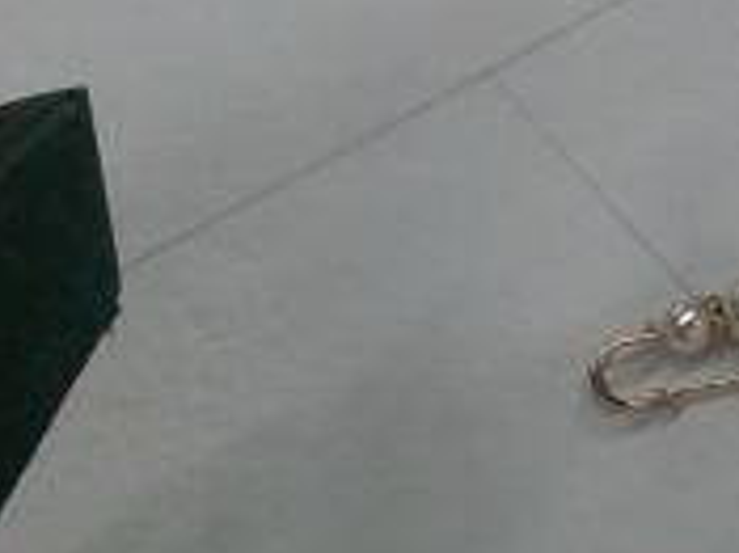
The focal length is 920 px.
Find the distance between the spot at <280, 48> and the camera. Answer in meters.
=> Estimated at 0.170 m.
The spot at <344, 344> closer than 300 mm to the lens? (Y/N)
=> Y.
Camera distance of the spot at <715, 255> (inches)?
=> It's 5.7 in away.
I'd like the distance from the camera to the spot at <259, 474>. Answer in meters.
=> It's about 0.133 m away.
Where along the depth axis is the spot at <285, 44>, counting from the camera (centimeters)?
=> Its depth is about 17.0 cm.
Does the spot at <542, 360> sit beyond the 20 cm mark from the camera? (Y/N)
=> N.
